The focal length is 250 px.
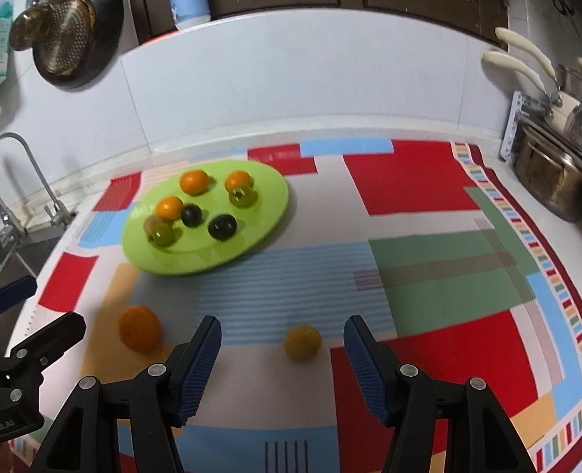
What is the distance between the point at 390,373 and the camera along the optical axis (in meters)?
0.072

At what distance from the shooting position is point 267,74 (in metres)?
0.331

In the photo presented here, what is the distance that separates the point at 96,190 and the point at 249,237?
431mm

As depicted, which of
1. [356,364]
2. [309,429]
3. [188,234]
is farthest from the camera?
[188,234]

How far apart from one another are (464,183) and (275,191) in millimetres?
293

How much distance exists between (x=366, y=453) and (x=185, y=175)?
0.362 metres

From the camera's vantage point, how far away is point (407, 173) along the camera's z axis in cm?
34.2

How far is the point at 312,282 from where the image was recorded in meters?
0.222

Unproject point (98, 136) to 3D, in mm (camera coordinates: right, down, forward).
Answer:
(-371, -203, 360)

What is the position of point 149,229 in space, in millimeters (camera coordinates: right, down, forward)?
(-164, -10, 261)

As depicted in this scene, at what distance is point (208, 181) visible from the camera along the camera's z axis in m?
0.332

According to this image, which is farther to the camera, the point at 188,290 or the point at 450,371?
the point at 188,290

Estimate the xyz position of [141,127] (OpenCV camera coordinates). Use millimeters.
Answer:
(-264, -200, 368)

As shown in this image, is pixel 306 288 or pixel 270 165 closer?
pixel 306 288

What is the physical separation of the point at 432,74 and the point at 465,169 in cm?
17.3

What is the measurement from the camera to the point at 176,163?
0.401 m

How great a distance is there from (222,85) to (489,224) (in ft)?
1.417

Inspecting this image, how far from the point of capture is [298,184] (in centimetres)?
34.1

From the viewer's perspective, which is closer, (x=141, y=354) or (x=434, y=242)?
(x=141, y=354)

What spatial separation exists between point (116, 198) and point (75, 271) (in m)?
0.165

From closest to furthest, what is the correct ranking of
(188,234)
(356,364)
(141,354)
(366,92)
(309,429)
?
(356,364)
(309,429)
(141,354)
(188,234)
(366,92)

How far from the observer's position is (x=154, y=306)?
0.701 ft

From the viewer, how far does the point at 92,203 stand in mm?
395
